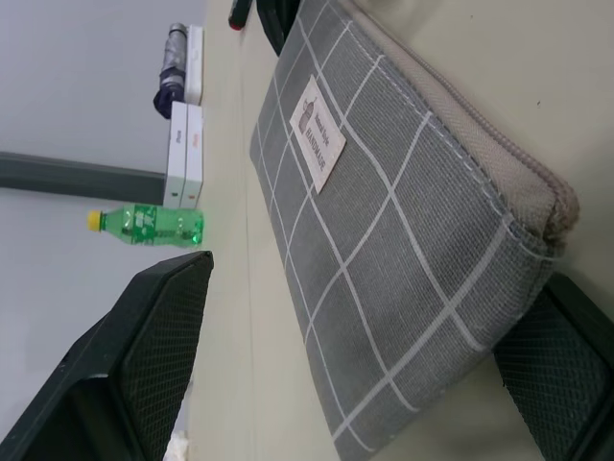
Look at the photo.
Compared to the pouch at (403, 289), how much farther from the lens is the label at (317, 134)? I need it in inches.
2.5

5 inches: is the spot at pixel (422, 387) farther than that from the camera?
No.

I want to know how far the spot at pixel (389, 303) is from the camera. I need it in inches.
4.1

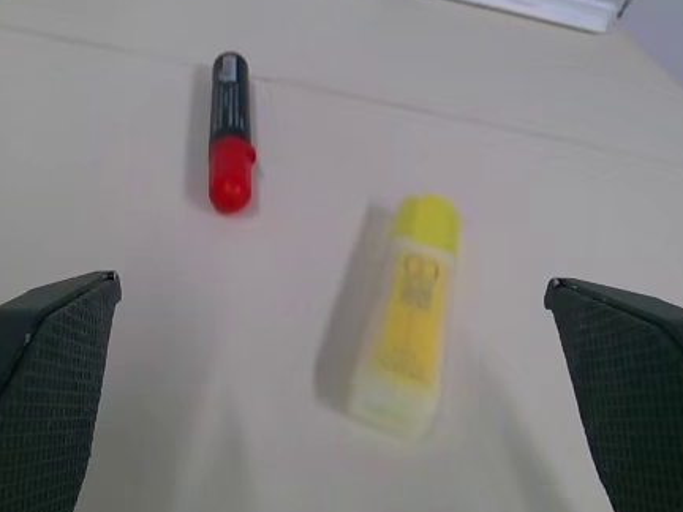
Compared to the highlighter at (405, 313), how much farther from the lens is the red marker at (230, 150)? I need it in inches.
1.7

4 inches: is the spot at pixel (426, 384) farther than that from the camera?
Yes.

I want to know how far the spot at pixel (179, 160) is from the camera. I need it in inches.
9.6

